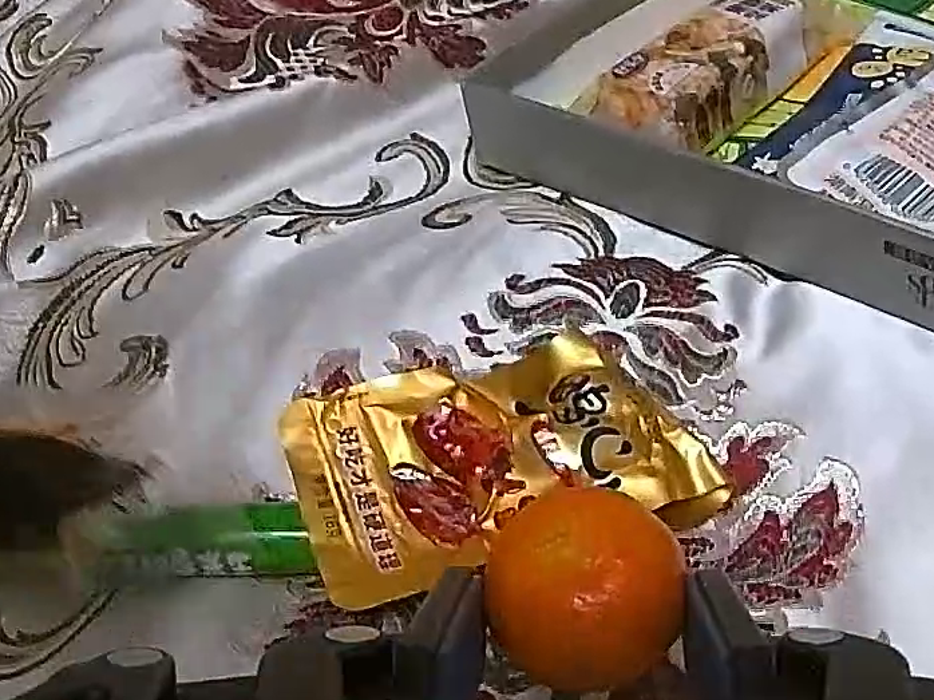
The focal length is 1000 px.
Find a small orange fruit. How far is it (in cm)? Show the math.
Position in the image: (584, 577)
Opposite edges: (584, 487), (584, 691)
Size in pixels = 691 − 487 = 204 px
Physical size ≈ 3.0 cm
Depth = focal length × physical size ÷ size in pixels = 1000 × 3.0 ÷ 204 = 14.7 cm
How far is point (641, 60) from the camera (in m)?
0.354
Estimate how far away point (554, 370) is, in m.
0.268
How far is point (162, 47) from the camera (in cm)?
38.2
